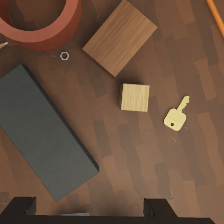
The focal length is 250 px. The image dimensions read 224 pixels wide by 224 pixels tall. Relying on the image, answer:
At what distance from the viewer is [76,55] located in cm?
30.0

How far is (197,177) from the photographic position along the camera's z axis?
318 millimetres

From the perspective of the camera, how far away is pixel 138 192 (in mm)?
314

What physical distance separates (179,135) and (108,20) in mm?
157

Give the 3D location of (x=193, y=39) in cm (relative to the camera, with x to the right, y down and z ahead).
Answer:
(9.6, -8.6, 30.7)

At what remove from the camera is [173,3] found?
11.94 inches

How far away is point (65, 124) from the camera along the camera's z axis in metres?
0.283

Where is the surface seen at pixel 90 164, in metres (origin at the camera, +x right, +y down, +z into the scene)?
(-0.024, 0.058, 0.282)

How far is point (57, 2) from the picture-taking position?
295 mm

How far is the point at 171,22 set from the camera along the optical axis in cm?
30.4

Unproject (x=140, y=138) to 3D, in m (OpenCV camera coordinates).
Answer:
(0.034, 0.032, 0.311)

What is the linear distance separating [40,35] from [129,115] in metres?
0.136

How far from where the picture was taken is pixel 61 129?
0.912ft

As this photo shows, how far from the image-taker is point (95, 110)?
30.5 cm
